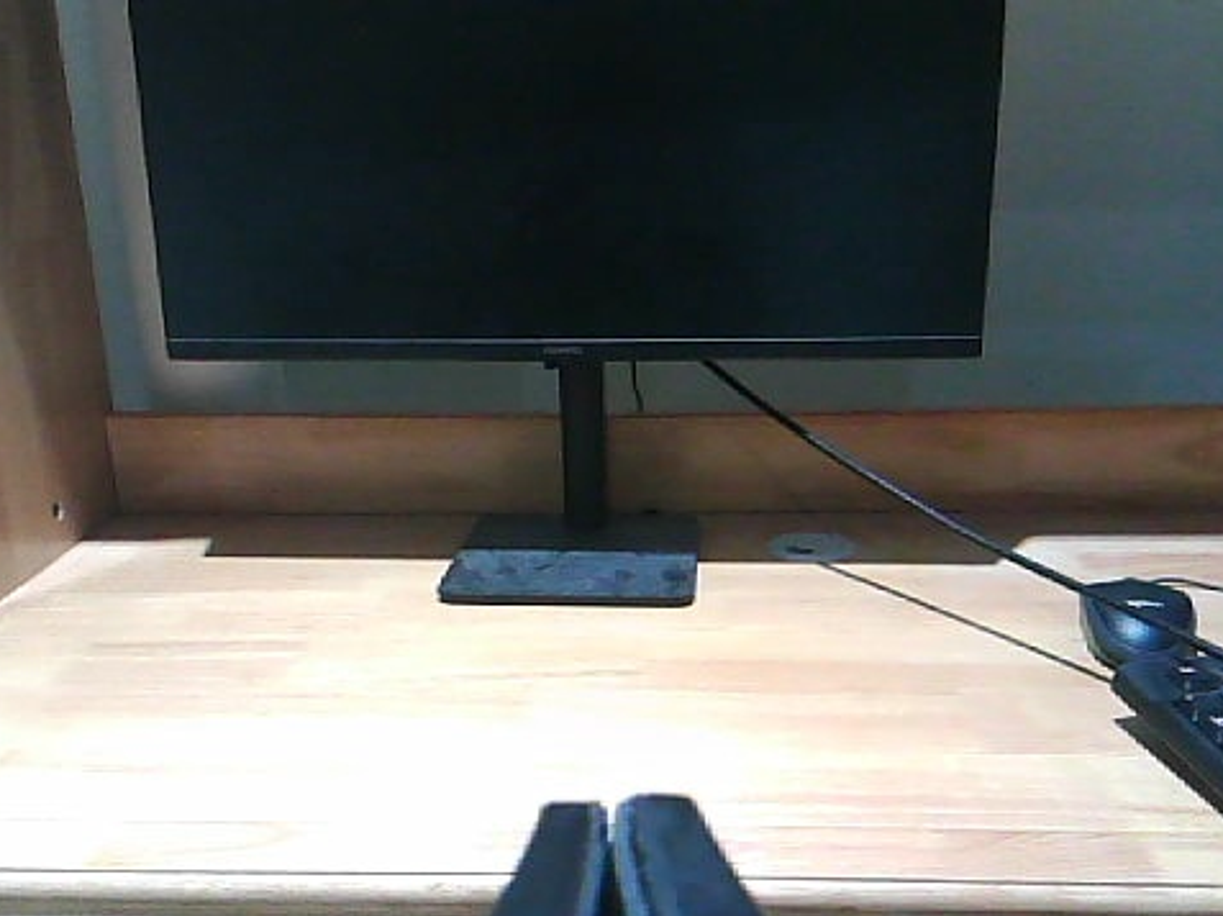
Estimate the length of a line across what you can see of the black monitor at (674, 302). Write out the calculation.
Actual size ≈ 53.9 cm
Edge pixels: (162, 302), (983, 302)
Apparent size = 983 − 162 = 821 px
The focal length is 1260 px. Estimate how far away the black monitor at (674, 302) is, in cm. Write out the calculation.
Distance = focal length × actual size / apparent size = 1260 × 53.9 / 821 = 82.7 cm
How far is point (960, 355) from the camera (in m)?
0.833
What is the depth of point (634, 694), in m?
0.717
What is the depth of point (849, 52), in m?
0.786
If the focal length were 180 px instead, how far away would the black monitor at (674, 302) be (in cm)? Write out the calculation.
Distance = focal length × actual size / apparent size = 180 × 53.9 / 821 = 11.8 cm
